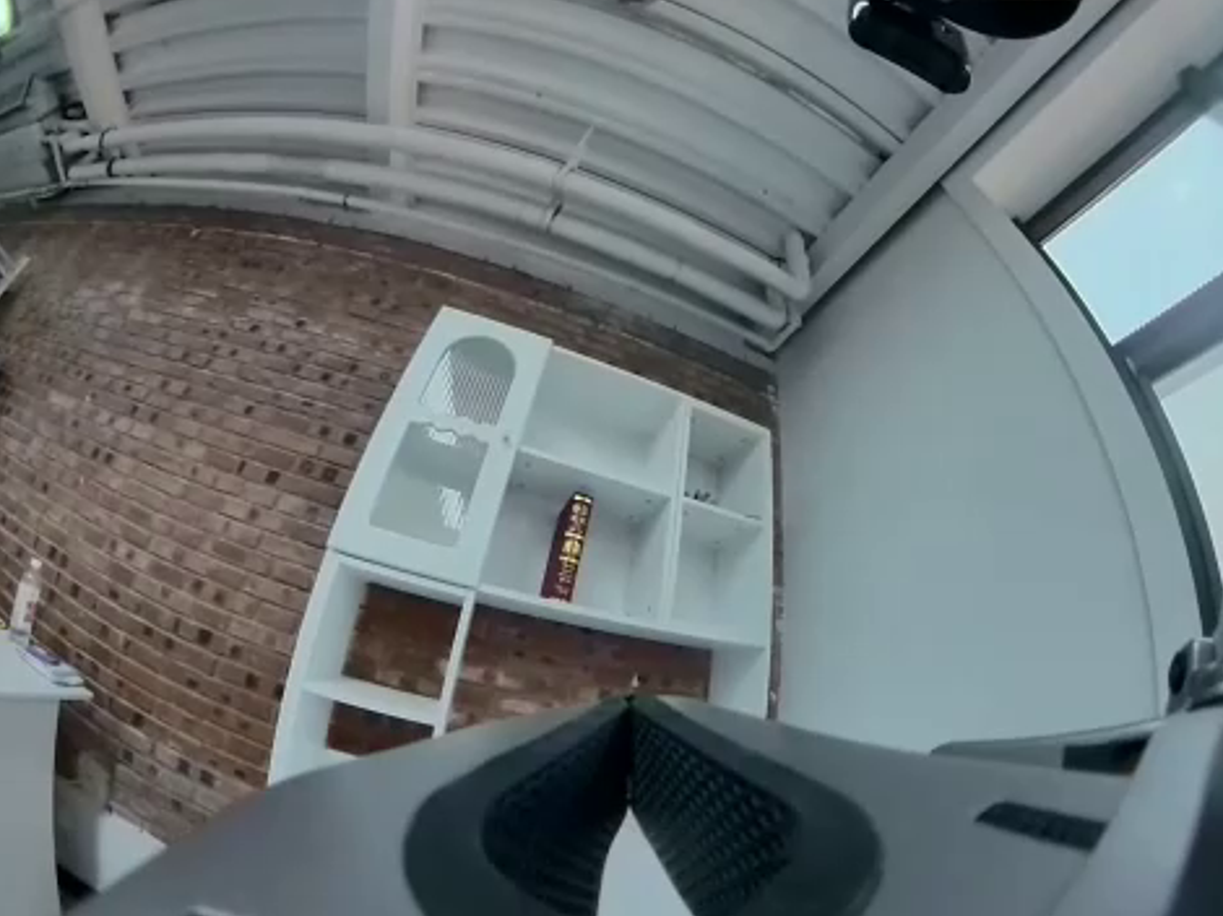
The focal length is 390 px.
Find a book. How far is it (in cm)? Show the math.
Location: (571, 547)
Edges: (555, 600), (580, 494)
Span in the image = √((580 - 555)² + (600 - 494)²) = 109 px
Actual span ≈ 25.6 cm
Depth = focal length · actual span / span in the image = 390 · 25.6 / 109 = 91.6 cm
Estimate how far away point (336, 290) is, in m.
1.15
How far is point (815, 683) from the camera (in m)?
1.11
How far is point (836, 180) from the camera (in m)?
1.19
